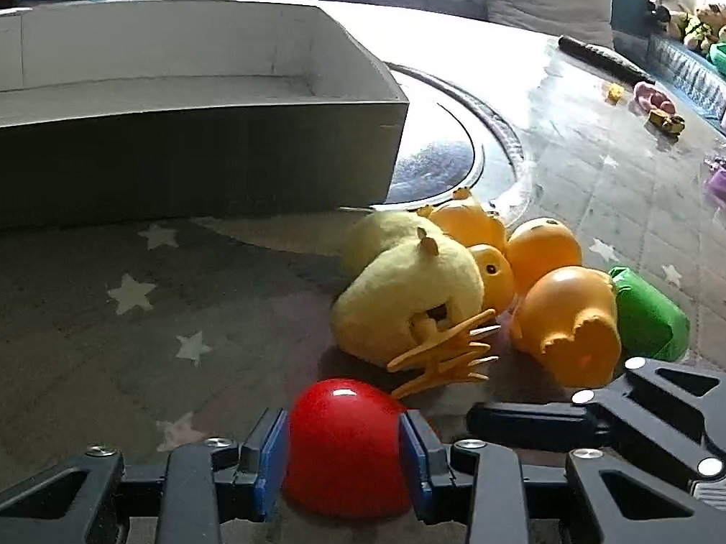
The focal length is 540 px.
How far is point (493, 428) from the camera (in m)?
0.183
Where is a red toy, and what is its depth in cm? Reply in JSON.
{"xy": [346, 472], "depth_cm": 17.3}
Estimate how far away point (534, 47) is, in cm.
66.1
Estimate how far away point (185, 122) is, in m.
0.234
